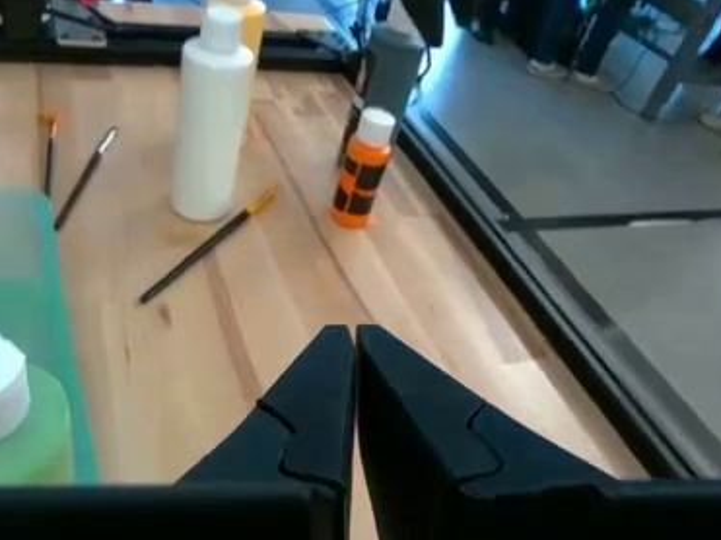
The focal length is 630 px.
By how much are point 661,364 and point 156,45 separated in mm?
1702

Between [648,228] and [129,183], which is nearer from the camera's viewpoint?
[129,183]

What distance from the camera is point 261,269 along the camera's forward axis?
0.476m

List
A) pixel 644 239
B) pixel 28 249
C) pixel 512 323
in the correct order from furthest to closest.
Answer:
pixel 644 239 > pixel 512 323 > pixel 28 249

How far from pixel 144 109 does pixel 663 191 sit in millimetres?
2587

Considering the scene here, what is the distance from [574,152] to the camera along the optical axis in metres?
2.812

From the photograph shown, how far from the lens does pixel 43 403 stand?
19.4 centimetres

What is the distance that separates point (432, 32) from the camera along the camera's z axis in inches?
16.78

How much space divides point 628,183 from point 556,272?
855mm

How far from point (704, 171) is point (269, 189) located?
2.918 metres

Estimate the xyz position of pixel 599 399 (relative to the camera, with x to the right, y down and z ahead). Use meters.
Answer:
(0.164, 0.089, 0.455)

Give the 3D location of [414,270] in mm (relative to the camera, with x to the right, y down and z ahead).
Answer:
(43, 0, 521)

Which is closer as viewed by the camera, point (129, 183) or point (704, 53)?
point (129, 183)

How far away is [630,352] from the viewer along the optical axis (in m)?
1.883

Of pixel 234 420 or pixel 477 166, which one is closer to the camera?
pixel 234 420

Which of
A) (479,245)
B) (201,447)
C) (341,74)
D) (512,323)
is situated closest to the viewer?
(201,447)

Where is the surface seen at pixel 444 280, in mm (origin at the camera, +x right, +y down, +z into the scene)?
(66, 8, 521)

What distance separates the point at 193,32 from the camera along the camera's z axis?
71.8 cm

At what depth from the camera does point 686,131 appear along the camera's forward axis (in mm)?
3294

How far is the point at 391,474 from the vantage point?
0.084 m

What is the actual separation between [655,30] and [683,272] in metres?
1.783

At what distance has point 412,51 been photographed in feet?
1.727

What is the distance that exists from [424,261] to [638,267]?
6.326ft
